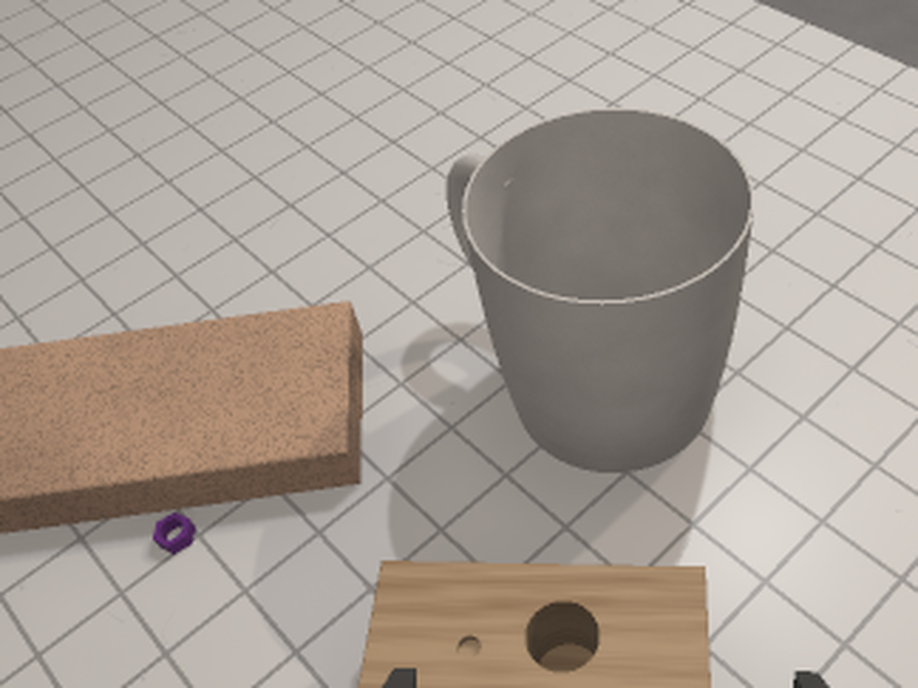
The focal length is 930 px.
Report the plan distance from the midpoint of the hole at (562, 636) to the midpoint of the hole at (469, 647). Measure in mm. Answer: 28
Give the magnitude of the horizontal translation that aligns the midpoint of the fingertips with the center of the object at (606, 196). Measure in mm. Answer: 181
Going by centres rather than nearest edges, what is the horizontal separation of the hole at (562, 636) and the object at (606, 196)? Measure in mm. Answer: 124
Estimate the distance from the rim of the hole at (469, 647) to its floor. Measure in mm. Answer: 3
